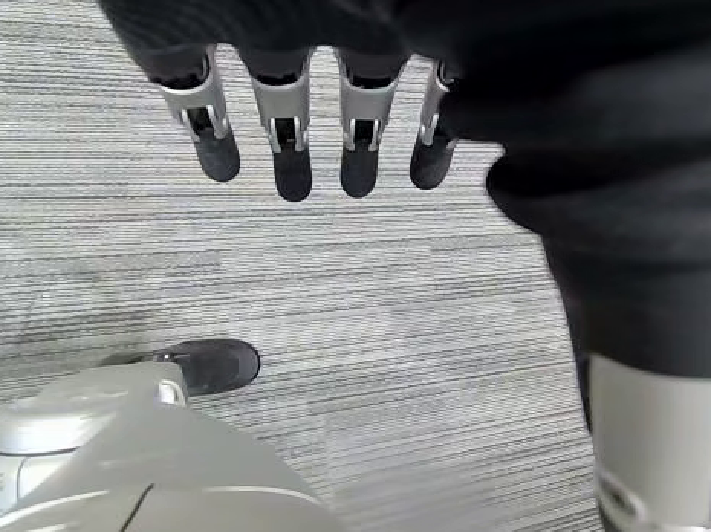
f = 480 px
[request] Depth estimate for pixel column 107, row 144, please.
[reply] 526 millimeters.
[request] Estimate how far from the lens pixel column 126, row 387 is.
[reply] 362 millimeters.
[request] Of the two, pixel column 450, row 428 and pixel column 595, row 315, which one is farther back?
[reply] Pixel column 450, row 428.
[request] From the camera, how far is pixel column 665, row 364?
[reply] 68 millimeters.
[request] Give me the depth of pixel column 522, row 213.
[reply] 70 millimeters.
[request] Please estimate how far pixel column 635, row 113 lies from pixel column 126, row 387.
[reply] 388 millimeters.
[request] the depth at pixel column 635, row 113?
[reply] 52 millimeters.
